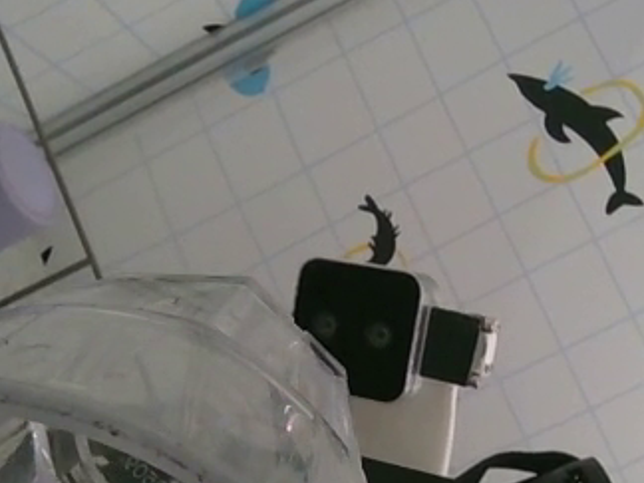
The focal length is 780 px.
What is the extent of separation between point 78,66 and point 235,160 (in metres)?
0.181

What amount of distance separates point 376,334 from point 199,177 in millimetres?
666

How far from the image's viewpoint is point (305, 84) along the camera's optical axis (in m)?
0.874

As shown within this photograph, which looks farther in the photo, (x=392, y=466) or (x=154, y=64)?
(x=154, y=64)

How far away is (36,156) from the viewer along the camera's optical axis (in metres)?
0.465

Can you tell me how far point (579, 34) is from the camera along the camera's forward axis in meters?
0.824

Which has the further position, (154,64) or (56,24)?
(154,64)

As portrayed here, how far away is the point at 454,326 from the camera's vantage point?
238mm

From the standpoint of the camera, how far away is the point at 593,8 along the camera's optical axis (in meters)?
0.826

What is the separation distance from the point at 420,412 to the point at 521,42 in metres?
0.674

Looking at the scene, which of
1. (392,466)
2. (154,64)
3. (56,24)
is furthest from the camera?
(154,64)

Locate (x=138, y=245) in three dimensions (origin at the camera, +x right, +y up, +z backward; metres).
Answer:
(-0.202, -0.006, -0.879)

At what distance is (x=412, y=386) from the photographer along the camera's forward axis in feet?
0.777

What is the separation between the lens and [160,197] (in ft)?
2.901

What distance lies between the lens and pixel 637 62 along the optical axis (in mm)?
808

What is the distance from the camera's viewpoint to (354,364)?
9.41 inches

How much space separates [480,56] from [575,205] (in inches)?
7.39

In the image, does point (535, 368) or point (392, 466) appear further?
point (535, 368)

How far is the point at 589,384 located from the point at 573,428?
47 mm

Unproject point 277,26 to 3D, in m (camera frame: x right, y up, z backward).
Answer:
(-0.046, 0.225, -0.863)

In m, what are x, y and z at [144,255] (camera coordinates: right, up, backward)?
(-0.195, -0.017, -0.876)

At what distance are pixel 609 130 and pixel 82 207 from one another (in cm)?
57.6

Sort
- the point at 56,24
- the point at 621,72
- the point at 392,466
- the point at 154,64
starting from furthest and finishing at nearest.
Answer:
the point at 154,64, the point at 621,72, the point at 56,24, the point at 392,466
